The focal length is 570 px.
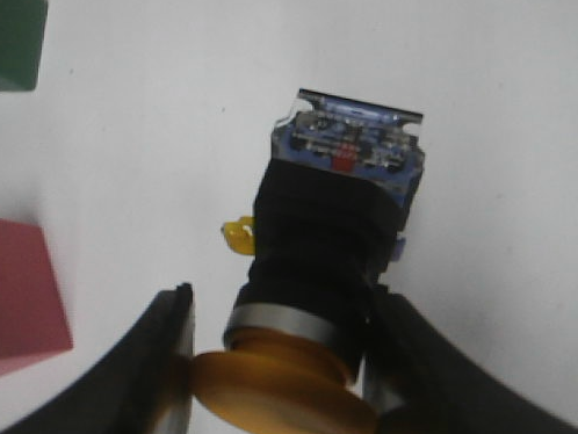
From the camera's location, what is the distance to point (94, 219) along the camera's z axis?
25.6 cm

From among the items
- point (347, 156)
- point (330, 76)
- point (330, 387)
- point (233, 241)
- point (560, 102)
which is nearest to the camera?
point (330, 387)

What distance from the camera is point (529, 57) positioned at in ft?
0.74

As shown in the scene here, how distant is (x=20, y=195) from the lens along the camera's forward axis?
0.872 ft

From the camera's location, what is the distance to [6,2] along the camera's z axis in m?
0.25

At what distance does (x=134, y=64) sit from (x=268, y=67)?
6.5 cm

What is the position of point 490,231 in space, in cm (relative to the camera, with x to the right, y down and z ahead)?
(7.7, 0.5, 22.0)

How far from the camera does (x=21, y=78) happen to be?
0.856ft

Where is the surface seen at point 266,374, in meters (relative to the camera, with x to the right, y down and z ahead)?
(-0.004, 0.027, 0.099)

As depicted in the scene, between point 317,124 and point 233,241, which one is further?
point 233,241

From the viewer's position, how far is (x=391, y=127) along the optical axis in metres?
0.13

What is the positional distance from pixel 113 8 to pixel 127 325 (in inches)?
5.86

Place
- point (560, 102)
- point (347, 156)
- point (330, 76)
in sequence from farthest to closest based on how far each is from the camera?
point (330, 76) → point (560, 102) → point (347, 156)

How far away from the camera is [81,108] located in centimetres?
26.6

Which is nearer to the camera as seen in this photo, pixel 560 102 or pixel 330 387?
pixel 330 387

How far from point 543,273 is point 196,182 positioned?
14.4 centimetres

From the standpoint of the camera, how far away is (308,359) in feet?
0.35

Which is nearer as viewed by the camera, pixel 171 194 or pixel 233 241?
pixel 233 241

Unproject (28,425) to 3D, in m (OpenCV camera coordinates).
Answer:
(-0.032, 0.025, 0.071)

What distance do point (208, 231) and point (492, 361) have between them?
12.3 centimetres

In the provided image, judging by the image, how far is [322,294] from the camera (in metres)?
0.11

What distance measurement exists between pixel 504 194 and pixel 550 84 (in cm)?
4.7

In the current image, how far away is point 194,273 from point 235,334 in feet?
0.45
